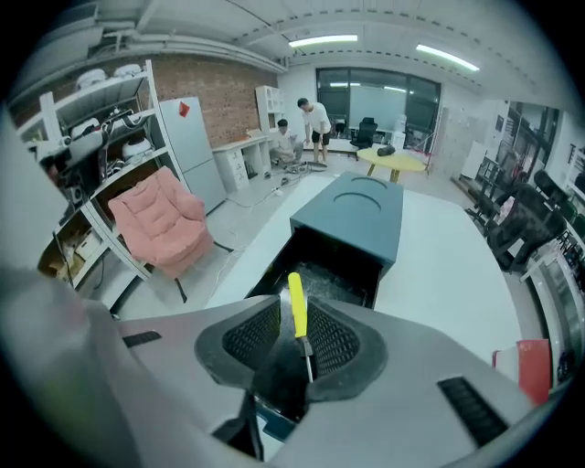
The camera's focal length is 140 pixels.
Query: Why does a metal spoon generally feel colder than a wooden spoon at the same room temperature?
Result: Metal conducts heat away from the skin more quickly than wood does.
Query: Quick one: point (259, 154) or point (226, 286), which is farther out from the camera?
Result: Point (259, 154)
Query: Let me check the distance from point (335, 164) to the dark teal container at pixel (357, 211).
Result: About 3.34 m
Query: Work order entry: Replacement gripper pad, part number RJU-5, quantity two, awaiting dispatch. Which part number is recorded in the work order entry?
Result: RJU-5
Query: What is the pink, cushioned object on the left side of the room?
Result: An upholstered armchair.
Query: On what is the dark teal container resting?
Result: The dark teal container is resting on a white table.
Query: Is point (239, 248) or the dark teal container at pixel (357, 211) the nearer one?
Result: The dark teal container at pixel (357, 211)
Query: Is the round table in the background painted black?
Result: No, the tabletop is yellow.
